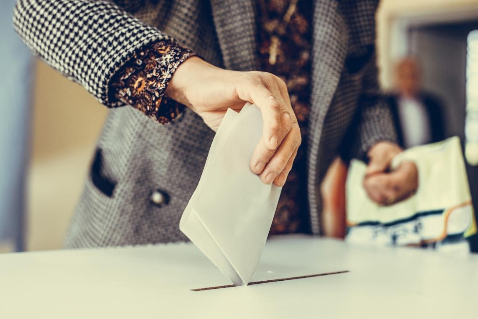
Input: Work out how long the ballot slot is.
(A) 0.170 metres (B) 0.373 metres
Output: (A)
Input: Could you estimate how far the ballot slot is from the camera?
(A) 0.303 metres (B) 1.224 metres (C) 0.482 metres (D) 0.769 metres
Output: (D)
